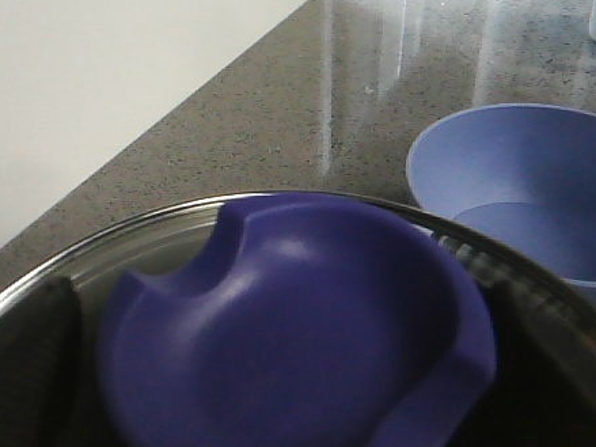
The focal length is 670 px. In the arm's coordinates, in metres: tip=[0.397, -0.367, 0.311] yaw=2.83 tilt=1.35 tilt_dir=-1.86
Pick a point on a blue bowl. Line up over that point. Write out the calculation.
Blue bowl: at (573, 188)
Where the gripper would land: (275, 327)
Error right in the picture ≈ 0.173 m
Error up in the picture ≈ 0.245 m
Picture right, in the arm's axes = (cos(yaw), sin(yaw)) = (cos(2.83), sin(2.83)) = (-0.952, 0.307)
Picture up, in the arm's axes = (-sin(yaw), cos(yaw)) = (-0.307, -0.952)
Move = error right × picture right + error up × picture up = 0.173 × (-0.952, 0.307) + 0.245 × (-0.307, -0.952) = (-0.240, -0.180) m
New position = tip + move = (0.397, -0.367) + (-0.240, -0.180) = (0.157, -0.547) m
Distance to move = √((-0.240)² + (-0.180)²) = 0.300 m
Already lined up (within 0.02 m)? 0.300 ≥ 0.02, so no
